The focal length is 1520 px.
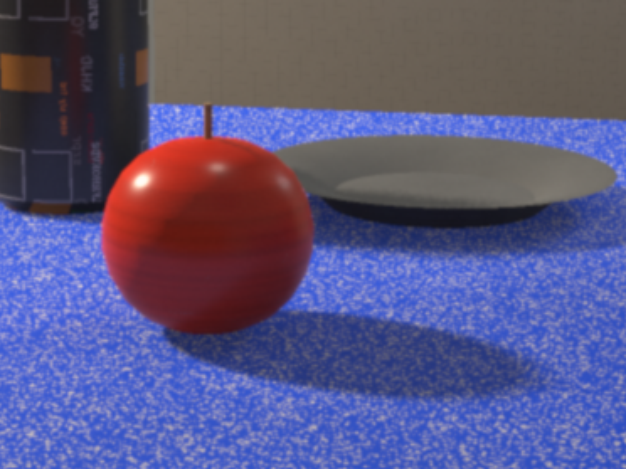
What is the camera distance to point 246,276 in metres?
0.417

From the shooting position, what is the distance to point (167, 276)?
416mm

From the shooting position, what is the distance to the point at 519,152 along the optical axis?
0.654 metres

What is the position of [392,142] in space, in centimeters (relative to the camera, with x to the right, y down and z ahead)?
(3.5, -4.1, 66.9)

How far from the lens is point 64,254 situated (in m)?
0.527

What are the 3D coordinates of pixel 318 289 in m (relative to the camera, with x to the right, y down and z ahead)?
(0.002, 0.018, 0.489)

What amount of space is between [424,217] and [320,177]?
0.231ft

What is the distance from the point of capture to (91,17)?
1.847 feet

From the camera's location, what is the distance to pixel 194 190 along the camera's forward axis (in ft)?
1.360

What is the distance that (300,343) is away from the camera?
0.436 m

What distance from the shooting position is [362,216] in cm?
57.8

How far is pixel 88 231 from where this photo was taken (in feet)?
1.838

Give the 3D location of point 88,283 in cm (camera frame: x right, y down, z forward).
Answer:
(-7.3, 1.6, 49.3)
